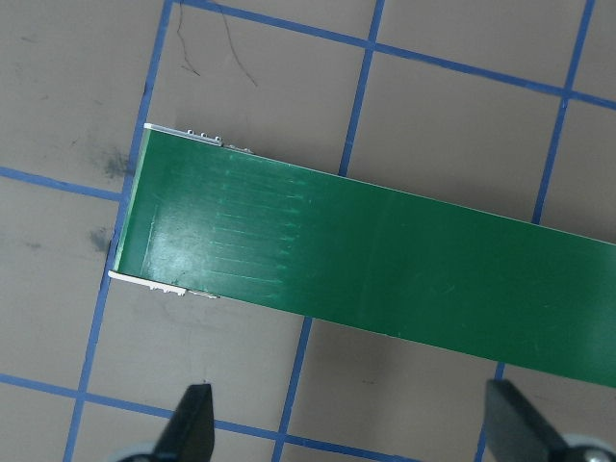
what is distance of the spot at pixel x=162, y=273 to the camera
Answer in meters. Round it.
Approximately 0.45 m
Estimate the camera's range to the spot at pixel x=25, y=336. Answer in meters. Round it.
Approximately 0.52 m
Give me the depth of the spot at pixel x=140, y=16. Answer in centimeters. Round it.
Approximately 52 cm
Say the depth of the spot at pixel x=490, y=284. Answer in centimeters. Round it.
Approximately 46 cm
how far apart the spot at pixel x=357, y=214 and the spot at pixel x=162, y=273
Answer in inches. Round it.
Approximately 8 in
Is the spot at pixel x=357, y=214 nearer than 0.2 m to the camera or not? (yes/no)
No
